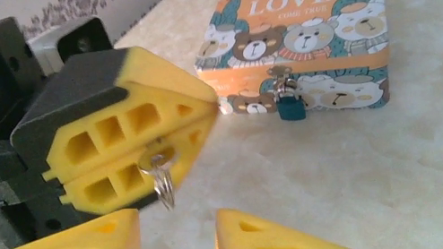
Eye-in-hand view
> left or right to line up w/ the LOVE tin near (310, 28)?
[A] right
[B] left
[A]
> Does the padlock near (289, 106) appear on the left or right relative to the tool tip?
[A] left
[B] right
[B]
> By how much should the gripper move forward to bring its tips level with the padlock near (289, 106)?
[A] 0.23 meters
[B] 0.32 meters
[A]
> Please say distance from gripper finger tip until the key near (156, 166).
[A] 0.03 meters
[B] 0.07 meters
[A]
> Quick check: fingertips to the LOVE tin near (310, 28), along the approach axis, how far?
[A] 0.51 meters
[B] 0.25 meters
[C] 0.17 meters
[D] 0.36 meters
[B]
